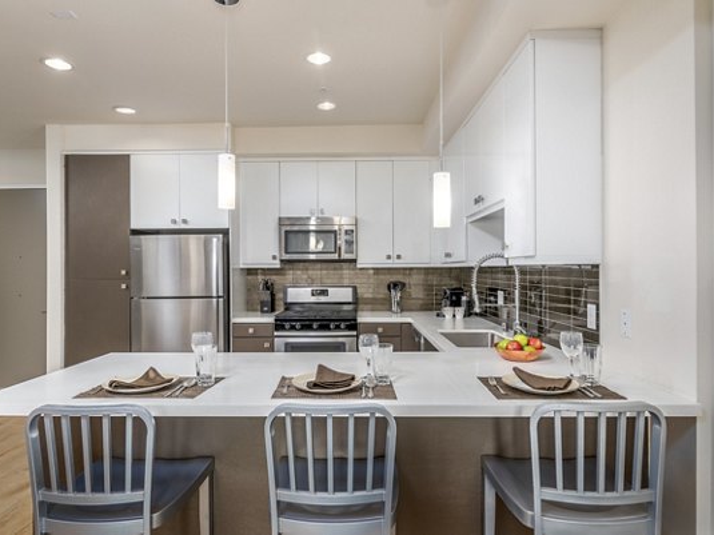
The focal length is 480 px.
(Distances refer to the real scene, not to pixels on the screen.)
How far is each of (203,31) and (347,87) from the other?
3.53ft

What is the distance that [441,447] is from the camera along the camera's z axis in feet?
5.90

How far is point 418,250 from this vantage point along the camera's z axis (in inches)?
171

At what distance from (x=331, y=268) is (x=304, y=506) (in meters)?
3.29

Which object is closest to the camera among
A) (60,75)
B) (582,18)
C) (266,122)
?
(582,18)

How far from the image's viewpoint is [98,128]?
13.2ft

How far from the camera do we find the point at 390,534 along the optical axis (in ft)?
4.61

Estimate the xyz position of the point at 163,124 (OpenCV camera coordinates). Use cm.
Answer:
(-163, -120, 402)

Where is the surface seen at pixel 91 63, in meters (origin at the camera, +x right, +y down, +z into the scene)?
(-1.58, -1.22, 2.83)

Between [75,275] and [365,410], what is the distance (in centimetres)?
366

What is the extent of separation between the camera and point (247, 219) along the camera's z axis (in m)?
4.32

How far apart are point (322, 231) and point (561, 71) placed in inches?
100

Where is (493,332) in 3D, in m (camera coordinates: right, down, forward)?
(0.93, 0.45, 3.29)

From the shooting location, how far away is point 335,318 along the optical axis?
396 centimetres

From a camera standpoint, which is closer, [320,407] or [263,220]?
[320,407]

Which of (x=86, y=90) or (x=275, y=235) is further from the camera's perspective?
(x=275, y=235)

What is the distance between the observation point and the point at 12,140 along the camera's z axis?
4538 millimetres

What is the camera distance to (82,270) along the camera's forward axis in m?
4.04

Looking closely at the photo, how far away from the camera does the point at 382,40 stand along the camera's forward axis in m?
2.59

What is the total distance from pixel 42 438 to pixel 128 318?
2297 millimetres

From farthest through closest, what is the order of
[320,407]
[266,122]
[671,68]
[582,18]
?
[266,122] > [582,18] > [671,68] > [320,407]

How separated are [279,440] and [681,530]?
4.67 ft

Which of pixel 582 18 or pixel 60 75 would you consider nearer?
pixel 582 18
